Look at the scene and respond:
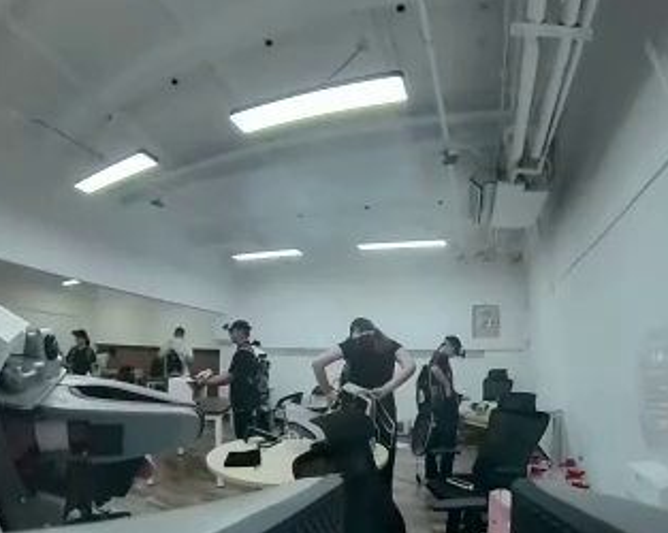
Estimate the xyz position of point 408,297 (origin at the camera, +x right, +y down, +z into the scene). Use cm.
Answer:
(121.6, 49.8, 523.8)

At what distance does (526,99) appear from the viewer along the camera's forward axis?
1578 mm

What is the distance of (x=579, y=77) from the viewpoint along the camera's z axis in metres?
1.922

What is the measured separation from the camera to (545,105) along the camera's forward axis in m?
1.581

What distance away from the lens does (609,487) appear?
1208 mm

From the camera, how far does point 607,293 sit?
159.3 centimetres

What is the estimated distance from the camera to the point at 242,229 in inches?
217.90

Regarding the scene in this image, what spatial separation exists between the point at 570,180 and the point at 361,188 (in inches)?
96.36

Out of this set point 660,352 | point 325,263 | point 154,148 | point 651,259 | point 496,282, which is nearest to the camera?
point 660,352

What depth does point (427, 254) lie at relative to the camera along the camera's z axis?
5.329 metres

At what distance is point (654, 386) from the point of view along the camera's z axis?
0.702 m

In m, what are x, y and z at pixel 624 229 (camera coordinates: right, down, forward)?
(1.612, -0.290, 1.378)

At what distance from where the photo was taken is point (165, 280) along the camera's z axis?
5383 millimetres

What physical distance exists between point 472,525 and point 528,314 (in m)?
3.690

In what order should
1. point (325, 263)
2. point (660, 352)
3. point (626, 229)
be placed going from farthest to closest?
1. point (325, 263)
2. point (626, 229)
3. point (660, 352)

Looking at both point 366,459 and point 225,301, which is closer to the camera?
point 366,459

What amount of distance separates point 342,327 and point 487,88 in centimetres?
418.5

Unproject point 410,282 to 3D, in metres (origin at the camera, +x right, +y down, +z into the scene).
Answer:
(1.261, 0.250, 5.294)

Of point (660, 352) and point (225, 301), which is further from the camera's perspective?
point (225, 301)

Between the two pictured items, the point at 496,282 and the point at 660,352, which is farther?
the point at 496,282

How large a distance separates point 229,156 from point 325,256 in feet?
8.807

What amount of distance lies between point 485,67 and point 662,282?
217.1 cm

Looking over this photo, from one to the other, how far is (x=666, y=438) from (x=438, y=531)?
1813mm
